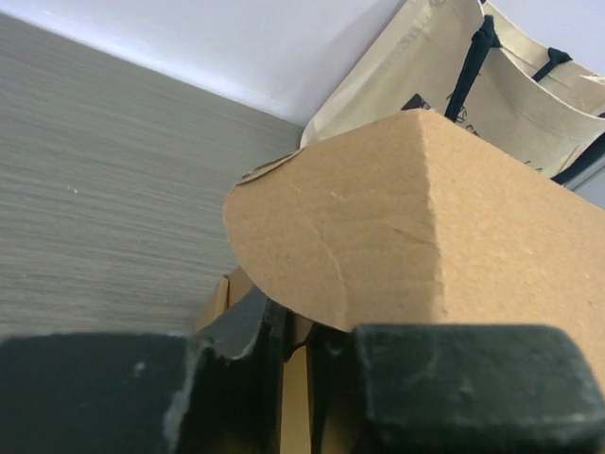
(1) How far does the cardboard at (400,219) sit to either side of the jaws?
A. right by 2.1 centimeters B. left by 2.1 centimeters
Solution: A.
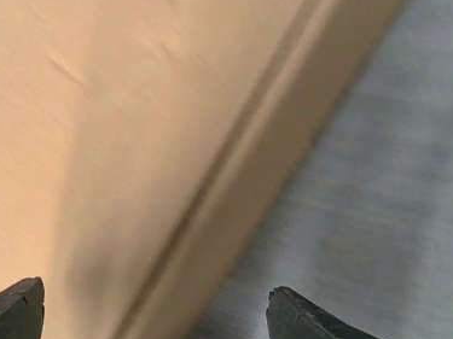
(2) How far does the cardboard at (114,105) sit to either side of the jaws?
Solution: left by 1.3 centimeters
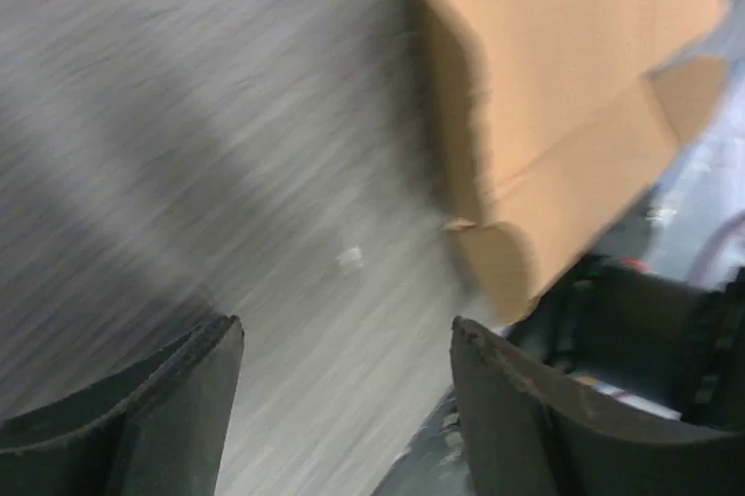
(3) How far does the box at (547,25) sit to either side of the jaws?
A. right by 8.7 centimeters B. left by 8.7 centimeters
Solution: A.
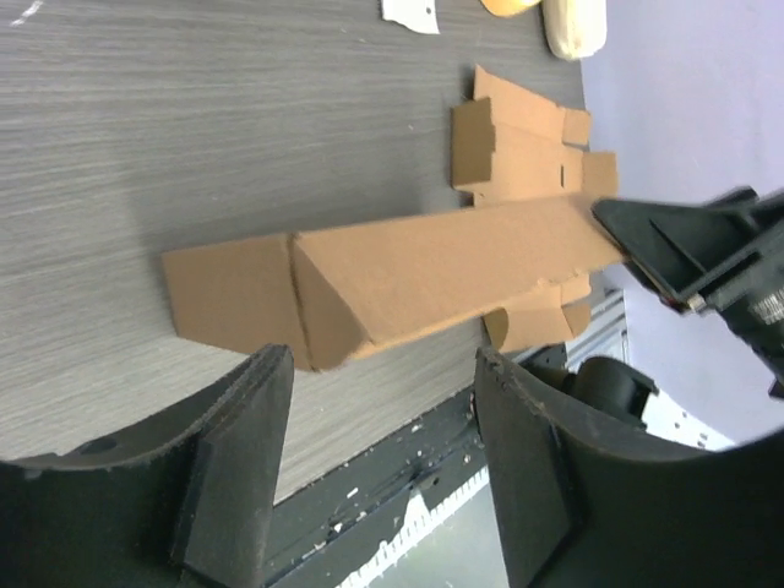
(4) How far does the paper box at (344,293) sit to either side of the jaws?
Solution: left by 1.5 centimeters
